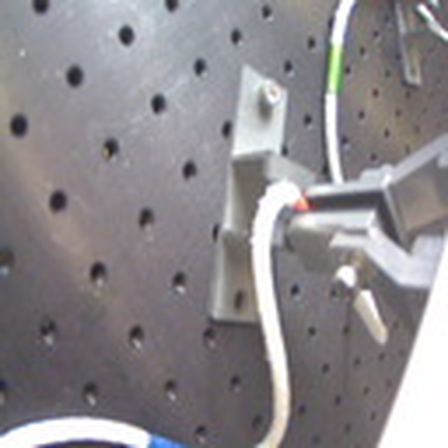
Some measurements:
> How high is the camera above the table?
0.129m
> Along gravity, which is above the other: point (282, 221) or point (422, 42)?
Point (282, 221)
